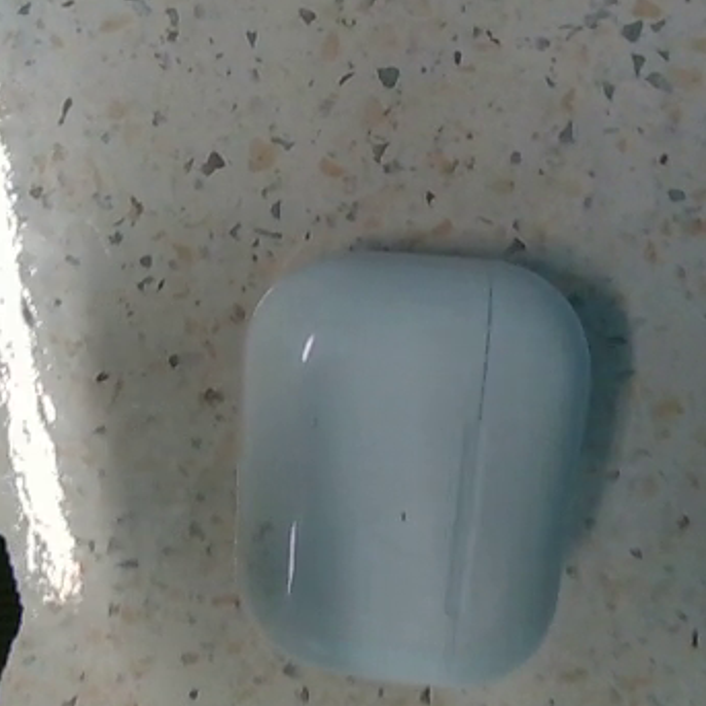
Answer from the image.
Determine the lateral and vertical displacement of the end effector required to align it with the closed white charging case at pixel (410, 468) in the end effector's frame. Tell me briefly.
0.2 cm right and 0.2 cm up.
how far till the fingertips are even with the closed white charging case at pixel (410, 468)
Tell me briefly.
Roughly 1.5 cm ahead of the tips.
